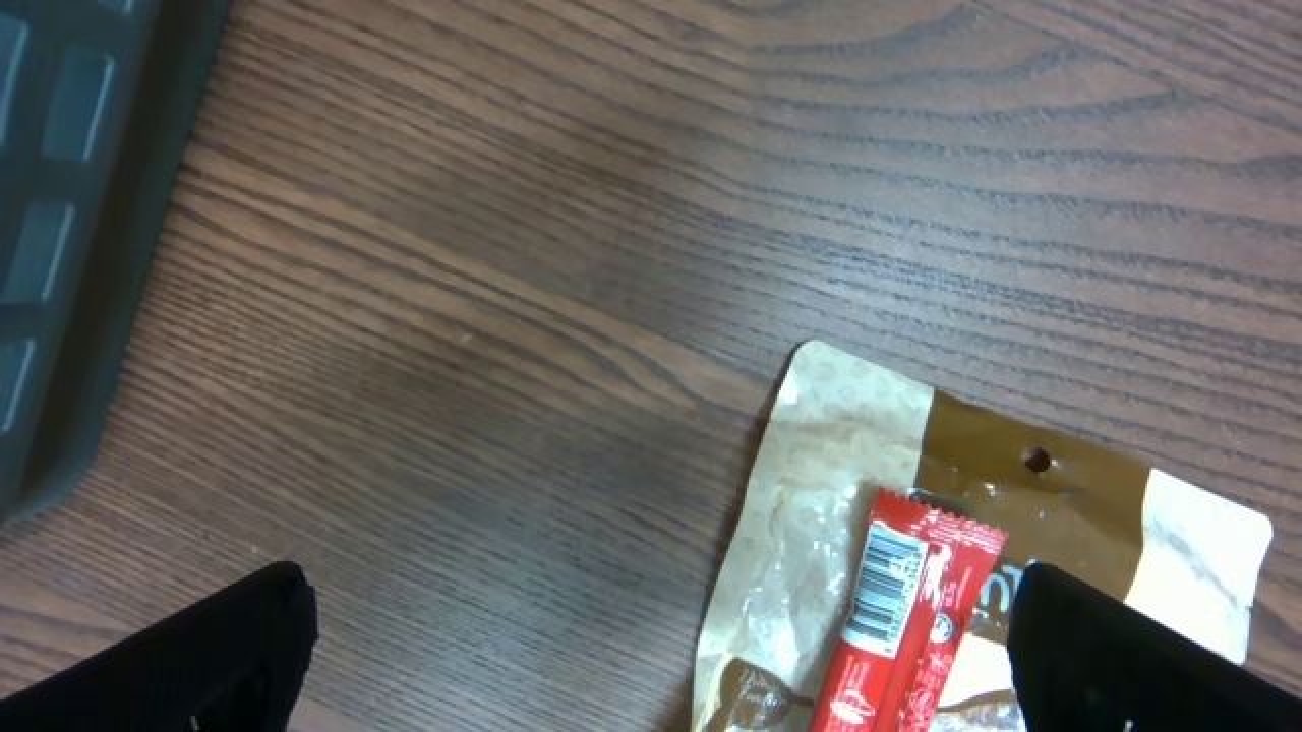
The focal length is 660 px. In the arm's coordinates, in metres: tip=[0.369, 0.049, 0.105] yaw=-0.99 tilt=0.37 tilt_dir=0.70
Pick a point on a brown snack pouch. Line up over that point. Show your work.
Brown snack pouch: pixel (869, 434)
Spot straight below the gripper: (667, 443)
Gap right in the picture ≈ 0.060 m
Gap up in the picture ≈ 0.006 m
Picture right, in the arm's axes = (cos(yaw), sin(yaw)) = (cos(-0.99), sin(-0.99)) = (0.549, -0.836)
Picture up, in the arm's axes = (-sin(yaw), cos(yaw)) = (0.836, 0.549)
Move = gap right * picture right + gap up * picture up = 0.060 * (0.549, -0.836) + 0.006 * (0.836, 0.549) = (0.038, -0.047) m
New position = tip + move = (0.369, 0.049) + (0.038, -0.047) = (0.407, 0.002) m
Distance to move = sqrt(0.038^2 + (-0.047)^2) = 0.060 m
Already lined up (within 0.02 m)? 0.060 >= 0.02, so no
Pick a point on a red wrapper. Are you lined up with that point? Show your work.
Red wrapper: pixel (928, 547)
Spot straight below the gripper: (667, 443)
Gap right in the picture ≈ 0.070 m
Gap up in the picture ≈ -0.019 m
Picture right, in the arm's axes = (cos(yaw), sin(yaw)) = (cos(-0.99), sin(-0.99)) = (0.549, -0.836)
Picture up, in the arm's axes = (-sin(yaw), cos(yaw)) = (0.836, 0.549)
Move = gap right * picture right + gap up * picture up = 0.070 * (0.549, -0.836) + (-0.019) * (0.836, 0.549) = (0.023, -0.069) m
New position = tip + move = (0.369, 0.049) + (0.023, -0.069) = (0.392, -0.020) m
Distance to move = sqrt(0.023^2 + (-0.069)^2) = 0.073 m
Lined up (within 0.02 m)? 0.073 >= 0.02, so no
